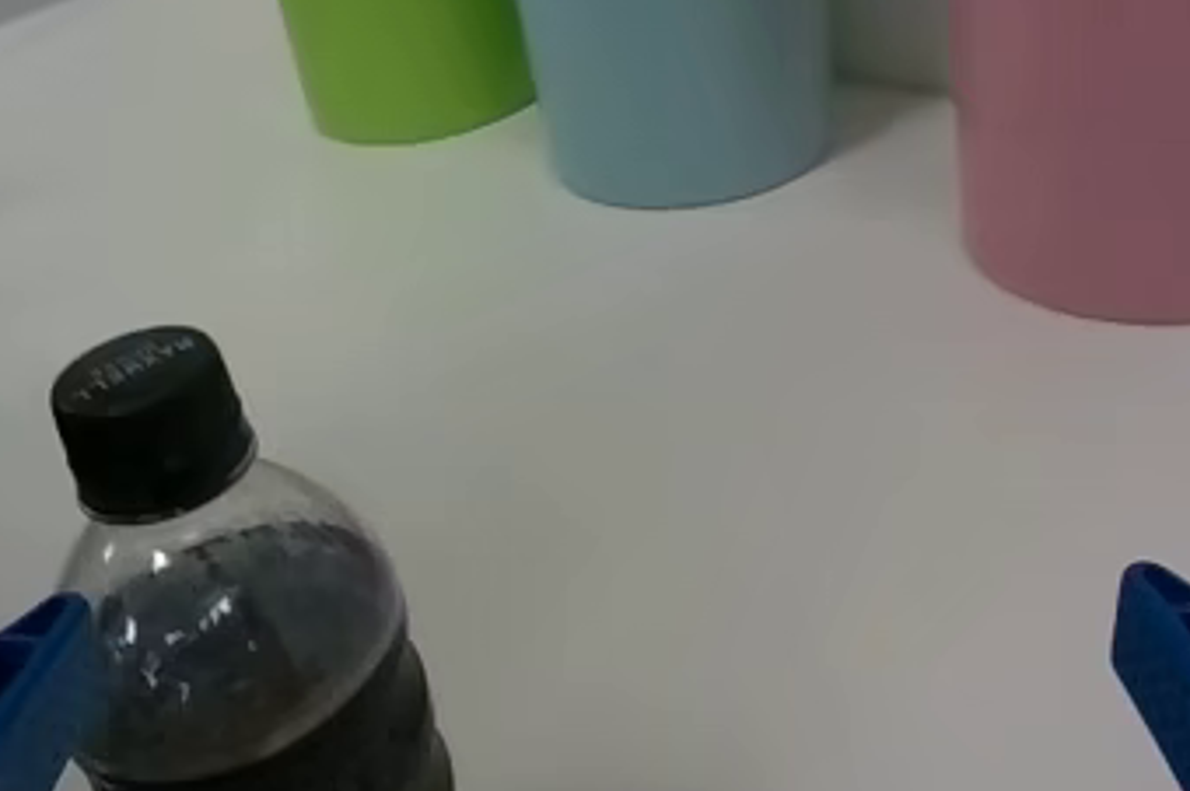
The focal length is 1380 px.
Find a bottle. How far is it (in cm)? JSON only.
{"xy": [264, 785], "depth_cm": 24.4}
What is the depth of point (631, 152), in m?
0.658
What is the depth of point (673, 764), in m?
0.374
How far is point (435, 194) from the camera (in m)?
0.724
